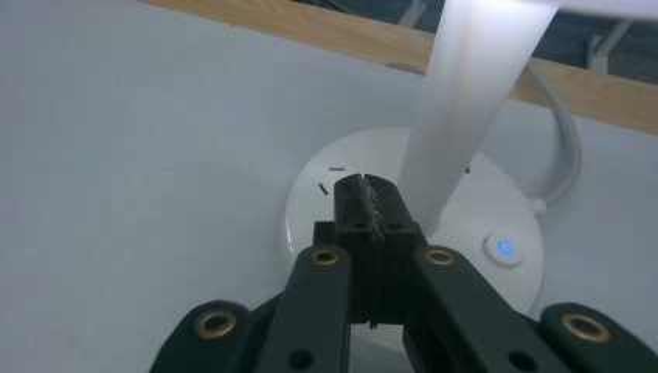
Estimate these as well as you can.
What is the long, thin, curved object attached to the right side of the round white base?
A pale cable

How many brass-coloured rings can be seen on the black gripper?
There are four brass-coloured rings.

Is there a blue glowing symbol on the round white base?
Yes, a blue symbol is glowing on the base.

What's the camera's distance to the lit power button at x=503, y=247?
14.5 cm

